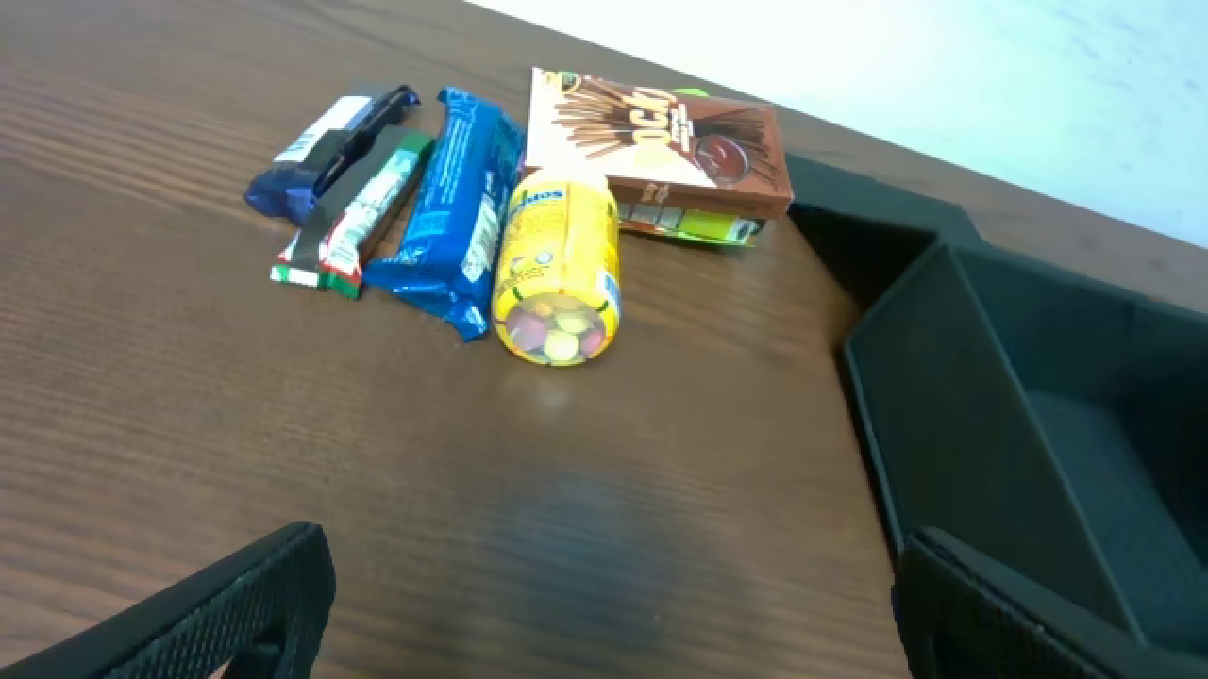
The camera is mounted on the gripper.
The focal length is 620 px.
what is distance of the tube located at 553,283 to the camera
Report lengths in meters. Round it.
Approximately 0.25 m.
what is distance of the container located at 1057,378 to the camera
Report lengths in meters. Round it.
Approximately 0.36 m.
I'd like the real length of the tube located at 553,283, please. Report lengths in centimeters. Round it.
Approximately 10 cm.
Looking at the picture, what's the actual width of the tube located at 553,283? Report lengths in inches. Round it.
Approximately 2 in.
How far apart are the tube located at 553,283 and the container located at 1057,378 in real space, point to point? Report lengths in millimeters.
Approximately 311 mm.
